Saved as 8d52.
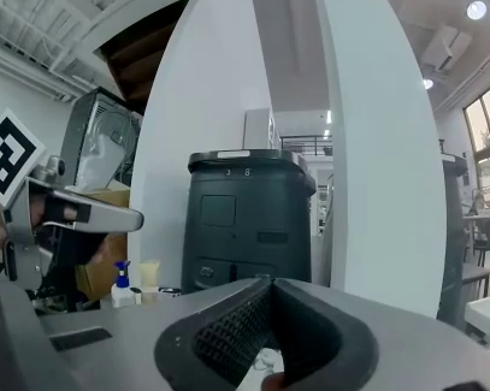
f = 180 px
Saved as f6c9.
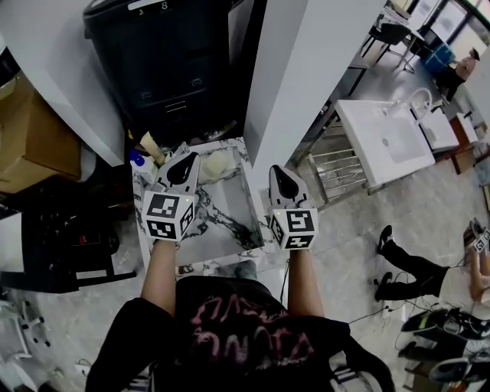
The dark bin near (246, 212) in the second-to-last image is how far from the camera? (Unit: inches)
27.3
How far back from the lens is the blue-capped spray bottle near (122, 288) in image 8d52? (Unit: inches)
14.1
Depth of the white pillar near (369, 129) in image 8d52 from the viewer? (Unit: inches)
11.4
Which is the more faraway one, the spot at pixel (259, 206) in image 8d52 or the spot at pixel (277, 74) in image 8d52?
spot at pixel (277, 74) in image 8d52
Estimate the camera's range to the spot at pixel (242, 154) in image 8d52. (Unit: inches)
26.2
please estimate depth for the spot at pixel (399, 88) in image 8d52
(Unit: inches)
10.6
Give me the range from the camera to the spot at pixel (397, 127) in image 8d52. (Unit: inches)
10.6
